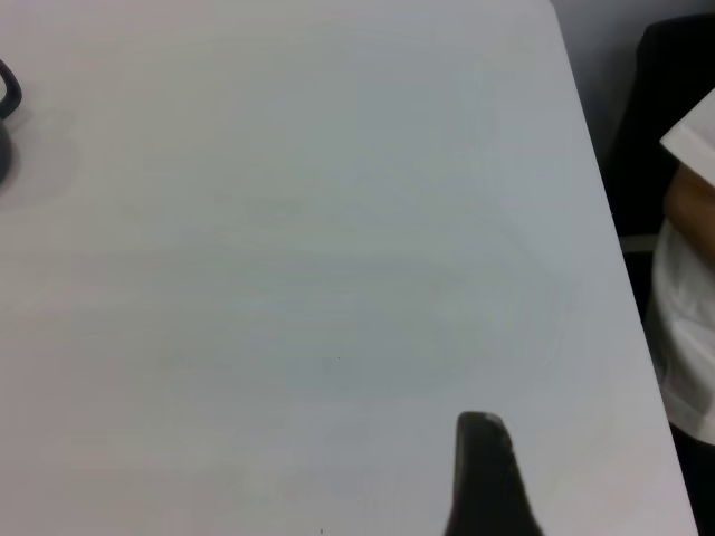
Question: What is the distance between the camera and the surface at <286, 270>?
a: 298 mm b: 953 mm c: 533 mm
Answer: c

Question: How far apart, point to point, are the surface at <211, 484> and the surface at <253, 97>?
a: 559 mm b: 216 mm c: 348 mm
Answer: c

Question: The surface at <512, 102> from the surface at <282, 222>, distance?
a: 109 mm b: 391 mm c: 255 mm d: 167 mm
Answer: c

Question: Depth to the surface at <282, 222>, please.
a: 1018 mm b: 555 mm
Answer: b

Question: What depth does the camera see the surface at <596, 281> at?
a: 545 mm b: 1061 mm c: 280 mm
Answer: a

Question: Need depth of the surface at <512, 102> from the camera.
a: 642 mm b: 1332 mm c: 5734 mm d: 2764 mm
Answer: a

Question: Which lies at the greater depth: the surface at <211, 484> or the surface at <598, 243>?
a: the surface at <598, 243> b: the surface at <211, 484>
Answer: a

